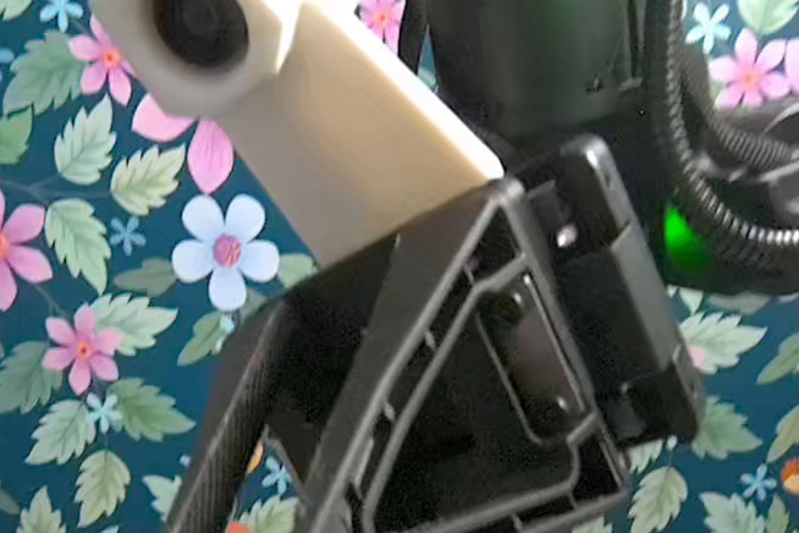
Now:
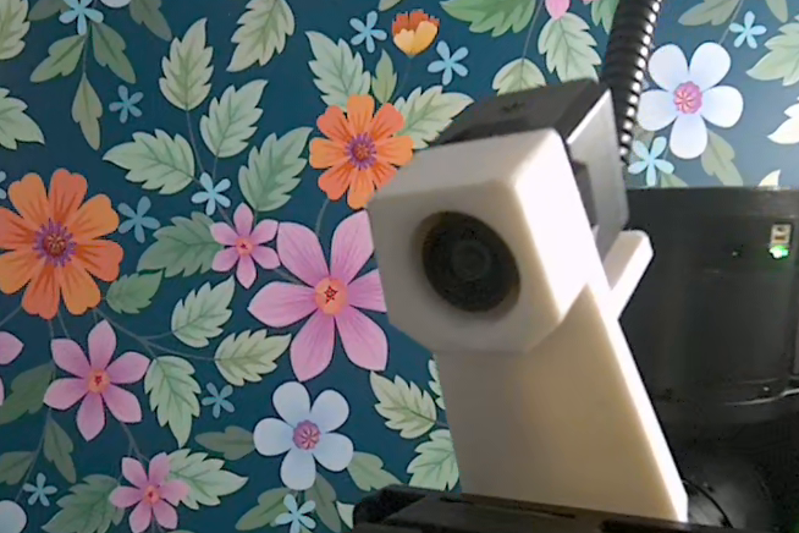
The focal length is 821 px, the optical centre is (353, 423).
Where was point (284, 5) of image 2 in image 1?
out of view
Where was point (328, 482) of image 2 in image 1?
[259, 293]
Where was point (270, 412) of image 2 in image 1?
[183, 235]
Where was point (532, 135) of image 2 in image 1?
moved
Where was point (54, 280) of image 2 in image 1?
out of view
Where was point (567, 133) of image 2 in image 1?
moved
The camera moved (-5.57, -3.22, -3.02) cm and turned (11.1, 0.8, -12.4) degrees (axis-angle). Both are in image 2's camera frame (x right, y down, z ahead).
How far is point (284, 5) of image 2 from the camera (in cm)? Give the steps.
Same point in image 1: out of view, so can't triangulate
Depth by eye ≈ 70.3 cm
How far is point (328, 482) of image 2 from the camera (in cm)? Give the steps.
Same point in image 1: (259, 293)
Lens distortion: small, but non-square pixels can throw off triangulation
Depth by eye ≈ 73.0 cm
